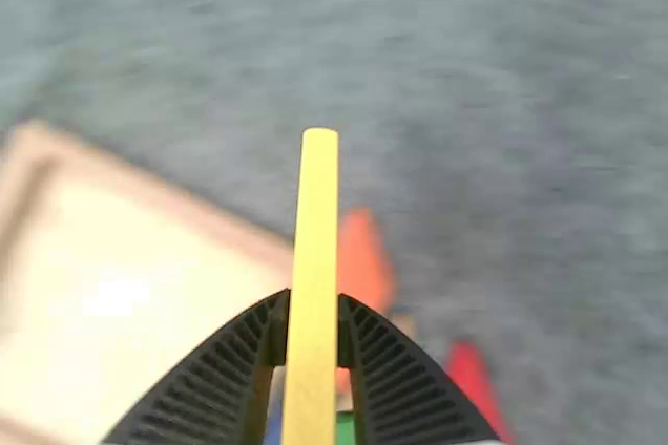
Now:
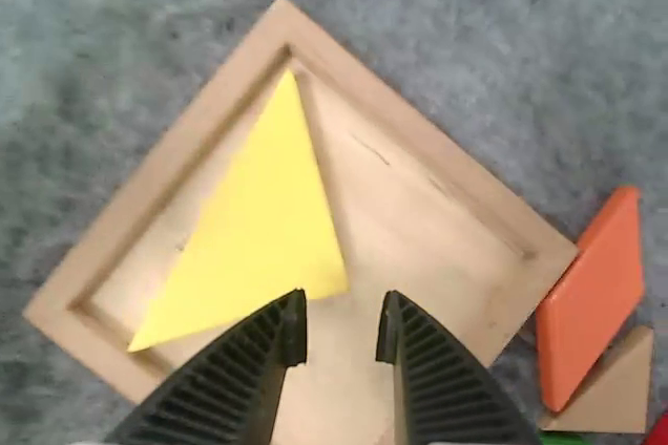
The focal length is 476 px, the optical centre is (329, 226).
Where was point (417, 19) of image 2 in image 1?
[150, 110]
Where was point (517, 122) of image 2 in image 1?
[251, 173]
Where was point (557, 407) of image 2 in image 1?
hidden
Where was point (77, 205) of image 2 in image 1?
out of view
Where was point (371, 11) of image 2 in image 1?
[110, 111]
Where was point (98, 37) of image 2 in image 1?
out of view
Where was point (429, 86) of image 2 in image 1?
[172, 161]
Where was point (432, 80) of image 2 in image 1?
[173, 155]
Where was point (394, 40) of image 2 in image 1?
[135, 131]
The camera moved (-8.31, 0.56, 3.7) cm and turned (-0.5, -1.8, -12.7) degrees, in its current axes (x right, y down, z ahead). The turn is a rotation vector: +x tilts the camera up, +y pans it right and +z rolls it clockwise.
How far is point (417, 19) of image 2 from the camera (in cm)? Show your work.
Match in image 1: (150, 110)
Lens distortion: small
With the camera's turn undone = (150, 110) rotated by (0.5, 1.8, 12.7) degrees = (196, 72)
Parallax in x = 196 − 417 = -221 px
Pixels from centre = 196 − 329 = -133 px
Depth = (focal length × move right − pixels from centre × move ahead) ÷ parallax = (476 × (-8.31) − (-133) × 3.7) ÷ (-221) = (-3955.56 − (-492.1)) ÷ (-221) = -3463.46 ÷ (-221) = 15.7 cm
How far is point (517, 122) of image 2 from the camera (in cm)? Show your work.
Match in image 1: (251, 173)
Lens distortion: small
With the camera's turn undone = (251, 173) rotated by (0.5, 1.8, 12.7) degrees = (280, 155)
Parallax in x = 280 − 517 = -237 px
Pixels from centre = 280 − 329 = -49 px
Depth = (focal length × move right − pixels from centre × move ahead) ÷ parallax = (476 × (-8.31) − (-49) × 3.7) ÷ (-237) = (-3955.56 − (-181.3)) ÷ (-237) = -3774.26 ÷ (-237) = 15.9 cm
